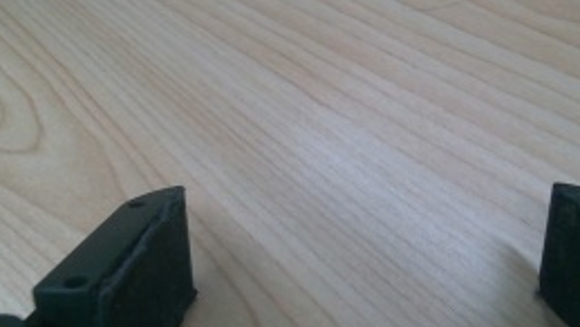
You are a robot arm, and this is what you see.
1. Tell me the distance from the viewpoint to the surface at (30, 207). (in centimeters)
11.7 cm
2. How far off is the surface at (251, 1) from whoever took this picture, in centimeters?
14.9 cm
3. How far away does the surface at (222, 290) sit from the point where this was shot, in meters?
0.104 m
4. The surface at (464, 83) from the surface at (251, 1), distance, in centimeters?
6.8 cm
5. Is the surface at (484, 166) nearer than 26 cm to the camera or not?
yes
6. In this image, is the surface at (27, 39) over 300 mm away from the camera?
no
